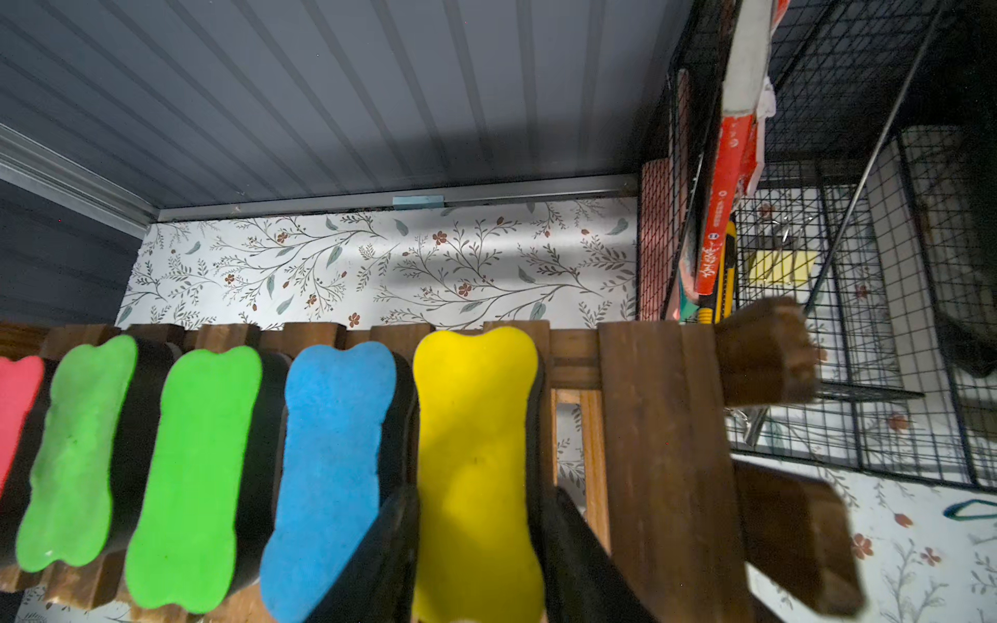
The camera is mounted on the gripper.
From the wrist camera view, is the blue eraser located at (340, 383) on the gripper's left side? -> Yes.
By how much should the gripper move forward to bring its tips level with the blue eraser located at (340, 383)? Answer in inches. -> Roughly 1.0 in.
